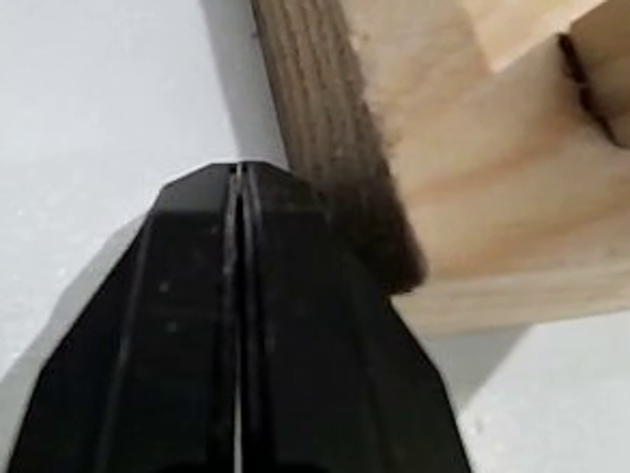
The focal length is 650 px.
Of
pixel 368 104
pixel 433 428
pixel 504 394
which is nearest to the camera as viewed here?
pixel 433 428

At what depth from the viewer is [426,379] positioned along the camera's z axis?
0.065m

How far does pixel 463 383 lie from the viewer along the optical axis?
0.359 ft

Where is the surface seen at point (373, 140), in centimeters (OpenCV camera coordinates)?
(0.7, -1.2, 8.3)

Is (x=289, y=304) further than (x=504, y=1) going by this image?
No

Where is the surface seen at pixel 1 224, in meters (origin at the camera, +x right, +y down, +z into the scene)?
(-0.048, -0.002, 0.095)

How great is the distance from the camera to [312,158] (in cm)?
9.9

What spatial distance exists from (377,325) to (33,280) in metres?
0.055

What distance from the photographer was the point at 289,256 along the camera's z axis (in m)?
0.072

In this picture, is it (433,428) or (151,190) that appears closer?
(433,428)

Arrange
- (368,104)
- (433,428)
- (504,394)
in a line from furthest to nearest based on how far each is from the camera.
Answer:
(504,394) → (368,104) → (433,428)

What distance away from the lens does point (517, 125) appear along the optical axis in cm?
9.0

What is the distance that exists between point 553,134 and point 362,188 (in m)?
0.027

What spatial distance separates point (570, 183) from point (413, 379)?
0.039 meters

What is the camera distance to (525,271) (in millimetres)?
81

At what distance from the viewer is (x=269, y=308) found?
0.066 m

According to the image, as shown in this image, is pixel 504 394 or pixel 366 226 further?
pixel 504 394

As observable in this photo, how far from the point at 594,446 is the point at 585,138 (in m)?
0.052

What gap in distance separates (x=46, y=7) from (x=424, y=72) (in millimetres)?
70

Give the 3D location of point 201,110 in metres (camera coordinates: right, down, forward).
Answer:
(-0.020, -0.023, 0.114)

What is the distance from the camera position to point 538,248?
0.272ft

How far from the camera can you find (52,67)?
10.6cm

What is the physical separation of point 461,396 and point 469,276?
0.120ft
